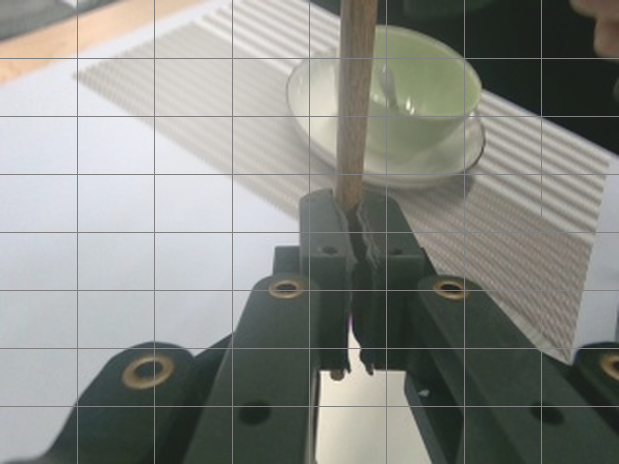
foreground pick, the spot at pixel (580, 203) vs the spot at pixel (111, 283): spot at pixel (111, 283)
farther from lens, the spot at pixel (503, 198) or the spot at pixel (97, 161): spot at pixel (503, 198)
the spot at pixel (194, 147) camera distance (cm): 34
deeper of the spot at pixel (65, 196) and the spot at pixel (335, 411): spot at pixel (65, 196)
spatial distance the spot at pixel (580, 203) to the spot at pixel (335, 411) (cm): 32
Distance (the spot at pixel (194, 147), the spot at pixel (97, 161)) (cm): 7
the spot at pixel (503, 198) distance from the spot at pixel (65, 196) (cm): 35
